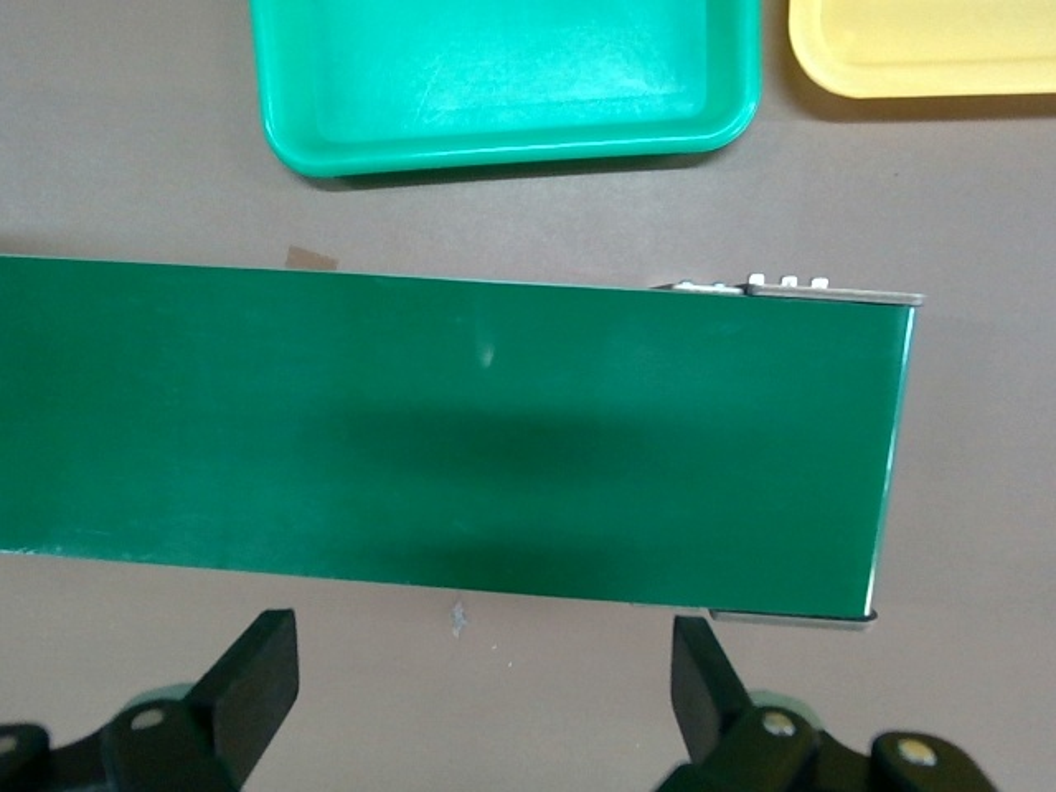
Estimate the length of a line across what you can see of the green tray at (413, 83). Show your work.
Actual size ≈ 25.2 cm
Edges: (259, 88), (759, 88)
Apparent size = 759 - 259 = 500 px
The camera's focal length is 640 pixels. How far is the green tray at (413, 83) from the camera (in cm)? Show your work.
Distance = focal length · actual size / apparent size = 640 · 25.2 / 500 = 32.3 cm
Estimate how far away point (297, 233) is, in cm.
35.9
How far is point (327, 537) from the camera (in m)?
0.308
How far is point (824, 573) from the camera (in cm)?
30.2
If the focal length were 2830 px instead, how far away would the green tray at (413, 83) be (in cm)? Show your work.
Distance = focal length · actual size / apparent size = 2830 · 25.2 / 500 = 142.6 cm
